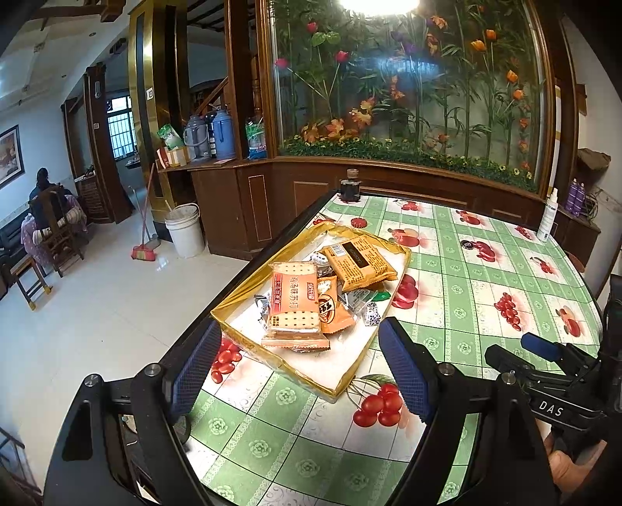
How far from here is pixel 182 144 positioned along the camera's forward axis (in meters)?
1.577

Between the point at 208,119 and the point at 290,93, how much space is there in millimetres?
638

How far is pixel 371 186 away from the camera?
51.55 inches

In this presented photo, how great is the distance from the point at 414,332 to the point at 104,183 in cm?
380.5

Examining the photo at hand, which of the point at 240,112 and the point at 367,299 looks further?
the point at 240,112

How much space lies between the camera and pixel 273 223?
1.700m

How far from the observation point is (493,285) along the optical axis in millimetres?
339

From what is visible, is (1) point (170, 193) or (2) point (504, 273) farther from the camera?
(1) point (170, 193)

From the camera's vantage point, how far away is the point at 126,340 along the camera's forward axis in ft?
3.740

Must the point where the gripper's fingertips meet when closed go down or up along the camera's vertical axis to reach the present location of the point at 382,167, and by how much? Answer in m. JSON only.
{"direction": "up", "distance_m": 0.525}

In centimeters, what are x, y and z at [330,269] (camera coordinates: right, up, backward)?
(4.6, -2.1, -35.4)

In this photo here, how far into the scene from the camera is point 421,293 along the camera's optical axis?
0.351m

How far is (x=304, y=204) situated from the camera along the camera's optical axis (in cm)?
154.0

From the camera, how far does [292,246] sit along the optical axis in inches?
16.04

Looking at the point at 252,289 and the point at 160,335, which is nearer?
the point at 252,289

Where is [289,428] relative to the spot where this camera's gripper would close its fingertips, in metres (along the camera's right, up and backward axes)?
(-0.009, -0.141, -0.068)

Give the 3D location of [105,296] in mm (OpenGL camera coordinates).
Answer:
(-1584, -339, -1473)

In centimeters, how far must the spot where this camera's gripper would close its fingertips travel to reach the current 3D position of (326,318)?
15.6

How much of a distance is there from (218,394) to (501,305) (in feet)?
1.484

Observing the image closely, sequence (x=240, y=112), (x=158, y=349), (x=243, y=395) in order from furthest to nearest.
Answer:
(x=240, y=112)
(x=158, y=349)
(x=243, y=395)

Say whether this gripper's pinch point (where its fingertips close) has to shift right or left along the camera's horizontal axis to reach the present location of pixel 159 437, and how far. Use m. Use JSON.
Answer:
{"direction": "left", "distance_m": 0.038}

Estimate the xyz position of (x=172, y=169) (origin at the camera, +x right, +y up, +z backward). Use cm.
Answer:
(-97.8, 66.0, -158.9)

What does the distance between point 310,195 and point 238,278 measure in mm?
1165

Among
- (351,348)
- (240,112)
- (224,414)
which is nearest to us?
(224,414)

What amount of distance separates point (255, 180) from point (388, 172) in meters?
0.830

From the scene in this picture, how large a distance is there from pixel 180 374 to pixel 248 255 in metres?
1.714

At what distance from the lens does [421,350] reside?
3.21 inches
